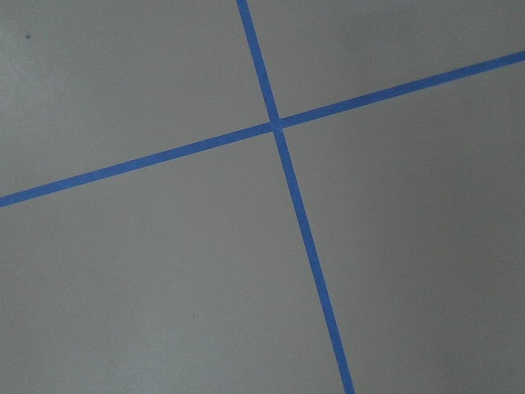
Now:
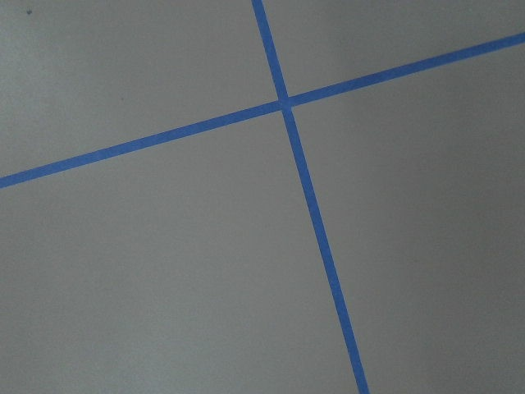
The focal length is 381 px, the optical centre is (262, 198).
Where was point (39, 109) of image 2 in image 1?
[39, 131]
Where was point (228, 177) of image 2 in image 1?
[222, 196]
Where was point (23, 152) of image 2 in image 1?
[24, 172]
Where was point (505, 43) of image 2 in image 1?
[488, 66]
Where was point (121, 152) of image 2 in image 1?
[119, 172]
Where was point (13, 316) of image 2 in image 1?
[16, 329]
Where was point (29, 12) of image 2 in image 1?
[27, 36]
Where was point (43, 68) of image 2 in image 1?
[43, 91]
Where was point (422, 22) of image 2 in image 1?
[408, 46]
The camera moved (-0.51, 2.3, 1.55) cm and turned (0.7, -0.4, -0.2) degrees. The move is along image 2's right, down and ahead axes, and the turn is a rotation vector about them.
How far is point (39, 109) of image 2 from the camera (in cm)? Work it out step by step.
Same point in image 1: (39, 131)
Lens distortion: small
With the camera's turn undone = (39, 131) rotated by (-0.7, 0.4, 0.2) degrees = (43, 135)
Disparity in y = 135 - 109 = 26 px
Pixels from centre = 135 - 198 = -63 px
Depth = (focal length * move down - pixels from centre * move ahead) / disparity = (381 * 2.3 - (-63) * 1.55) / 26 = (876.3 - (-97.65)) / 26 = 973.95 / 26 = 37.5 cm
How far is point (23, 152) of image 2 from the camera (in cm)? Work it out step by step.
Same point in image 1: (24, 172)
Lens distortion: small
With the camera's turn undone = (24, 172) rotated by (-0.7, 0.4, 0.2) degrees = (28, 176)
Disparity in y = 176 - 152 = 24 px
Pixels from centre = 176 - 198 = -22 px
Depth = (focal length * move down - pixels from centre * move ahead) / disparity = (381 * 2.3 - (-22) * 1.55) / 24 = (876.3 - (-34.1)) / 24 = 910.4 / 24 = 37.9 cm
